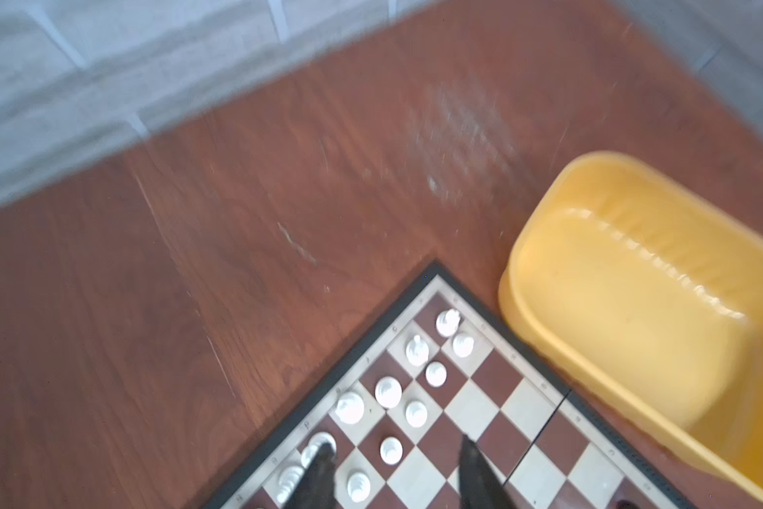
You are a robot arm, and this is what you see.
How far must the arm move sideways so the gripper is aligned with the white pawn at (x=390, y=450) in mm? left by 3
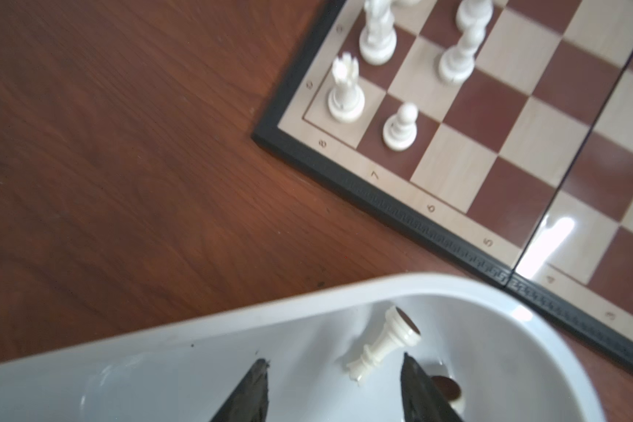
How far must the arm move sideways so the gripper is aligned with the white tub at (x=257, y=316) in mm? left by 23
